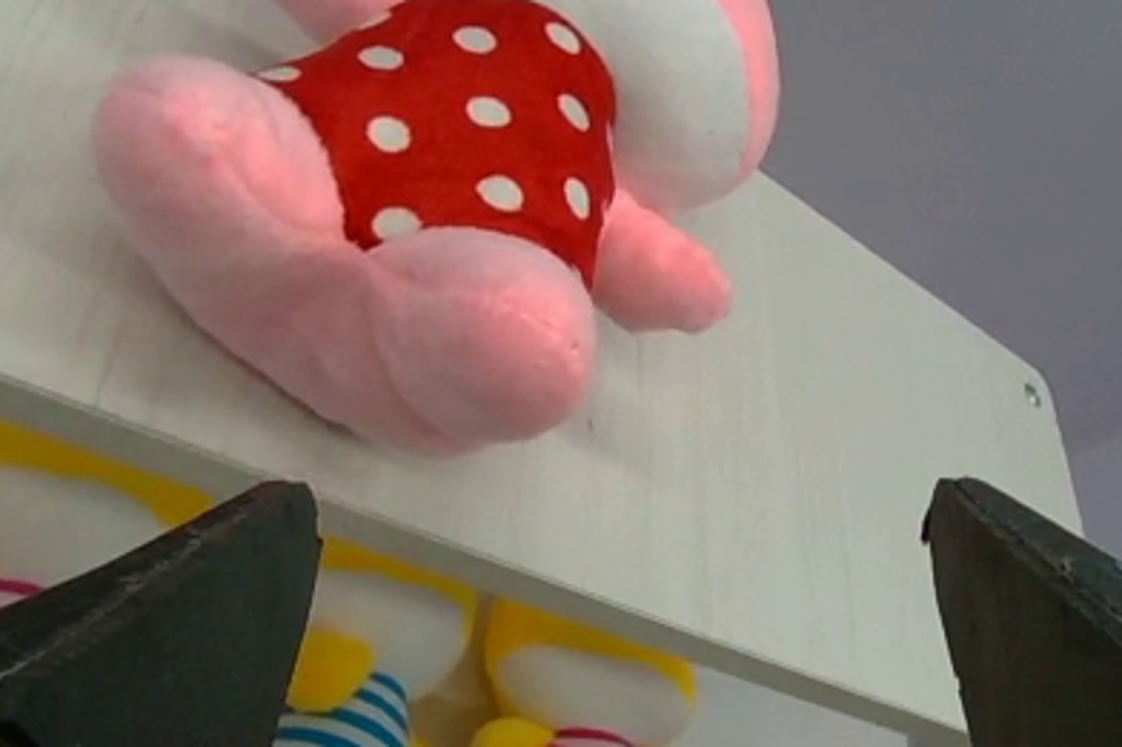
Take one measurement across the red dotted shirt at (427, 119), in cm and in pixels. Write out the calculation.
True span ≈ 6.4 cm
Edges: (287, 96), (609, 149)
Apparent span = √((609 - 287)² + (149 - 96)²) = 326 px
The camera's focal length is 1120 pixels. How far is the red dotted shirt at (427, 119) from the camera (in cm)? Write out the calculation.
Depth = focal length × true span / apparent span = 1120 × 6.4 / 326 = 22.0 cm
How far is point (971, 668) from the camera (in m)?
0.13
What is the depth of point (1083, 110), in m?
0.68
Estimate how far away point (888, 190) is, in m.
0.74
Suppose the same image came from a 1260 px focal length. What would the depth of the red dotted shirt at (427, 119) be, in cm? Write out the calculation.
Depth = focal length × true span / apparent span = 1260 × 6.4 / 326 = 24.7 cm
